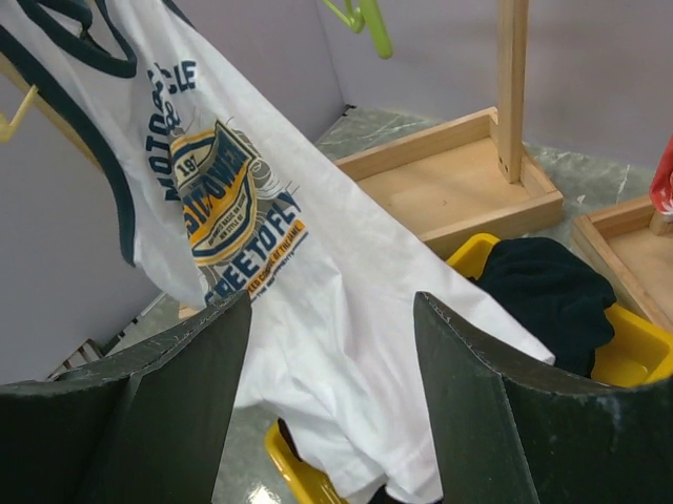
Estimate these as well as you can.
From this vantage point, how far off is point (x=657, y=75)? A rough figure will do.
About 0.51 m.

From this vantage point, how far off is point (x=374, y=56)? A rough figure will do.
About 0.80 m.

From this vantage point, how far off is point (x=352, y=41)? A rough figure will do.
About 0.81 m.

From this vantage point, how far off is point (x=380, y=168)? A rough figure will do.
About 0.74 m.

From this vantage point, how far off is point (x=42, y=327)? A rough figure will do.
About 0.64 m.

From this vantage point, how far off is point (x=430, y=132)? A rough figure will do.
About 0.70 m.

